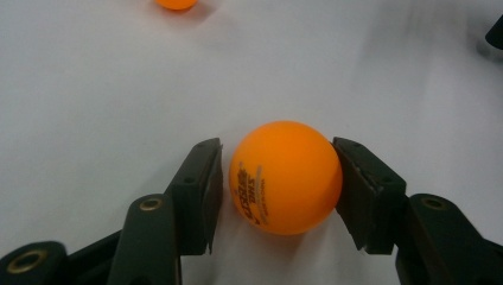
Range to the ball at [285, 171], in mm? 65
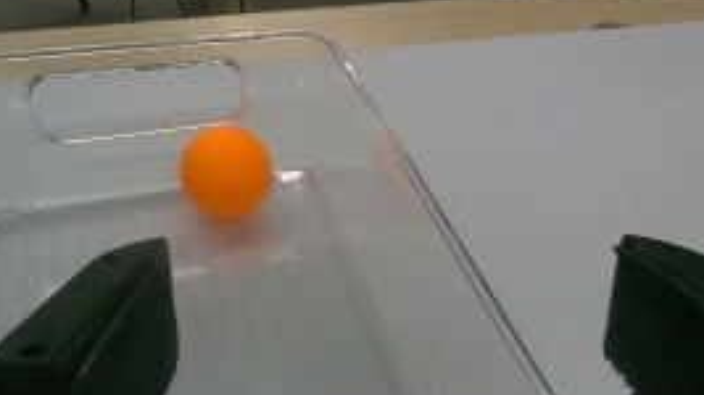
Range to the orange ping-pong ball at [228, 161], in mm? 231
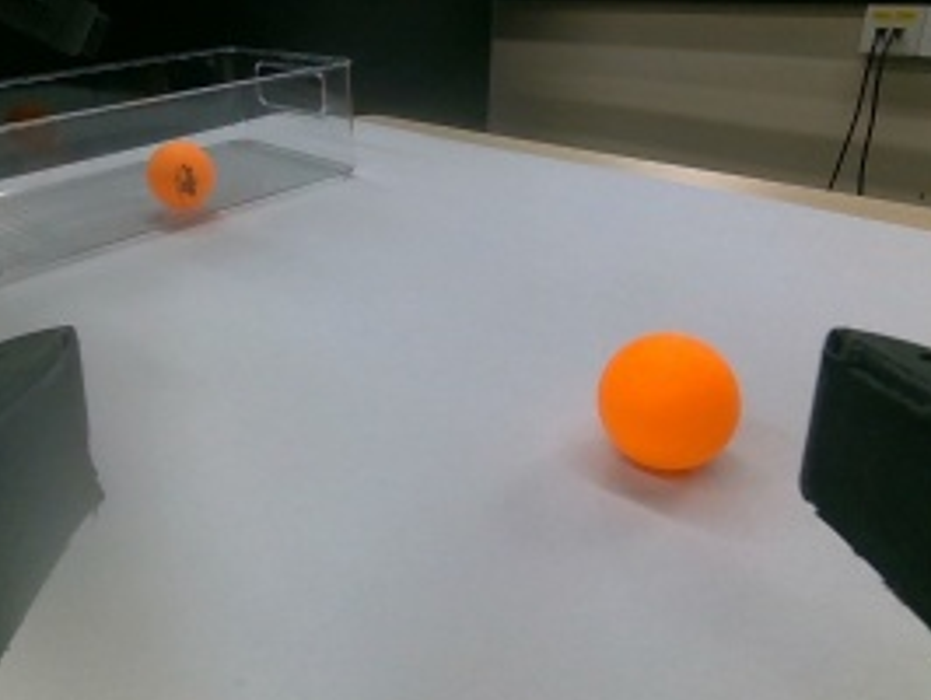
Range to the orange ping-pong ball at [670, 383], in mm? 209
